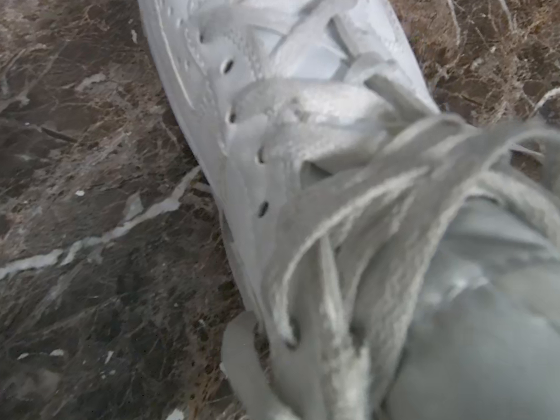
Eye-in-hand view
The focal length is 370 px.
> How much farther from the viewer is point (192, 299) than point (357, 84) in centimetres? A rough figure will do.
8cm
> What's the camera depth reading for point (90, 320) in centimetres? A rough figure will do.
17cm
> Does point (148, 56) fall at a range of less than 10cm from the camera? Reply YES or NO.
NO
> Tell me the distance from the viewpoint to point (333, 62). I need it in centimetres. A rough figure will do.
10cm
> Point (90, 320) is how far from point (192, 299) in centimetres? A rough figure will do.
4cm
